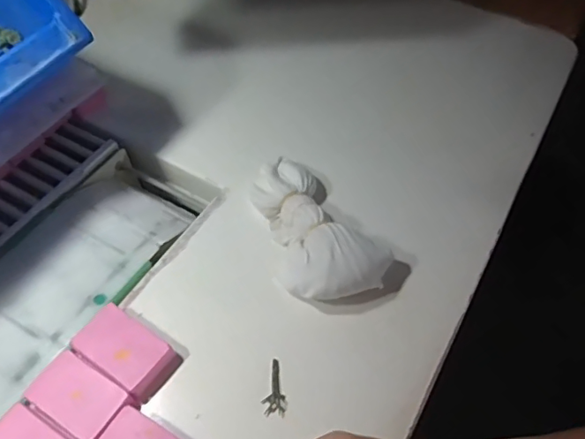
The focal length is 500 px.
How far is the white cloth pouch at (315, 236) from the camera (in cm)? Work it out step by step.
Opposite edges: (260, 171), (380, 289)
True span: about 15.2 cm
Span in the image = sqrt((380 - 260)^2 + (289 - 171)^2) = 168 px
Distance from the camera = focal length * true span / span in the image = 500 * 15.2 / 168 = 45.2 cm
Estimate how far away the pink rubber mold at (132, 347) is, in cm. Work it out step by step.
Opposite edges: (88, 322), (165, 382)
True span: about 7.7 cm
Span in the image = sqrt((165 - 88)^2 + (382 - 322)^2) = 98 px
Distance from the camera = focal length * true span / span in the image = 500 * 7.7 / 98 = 39.3 cm
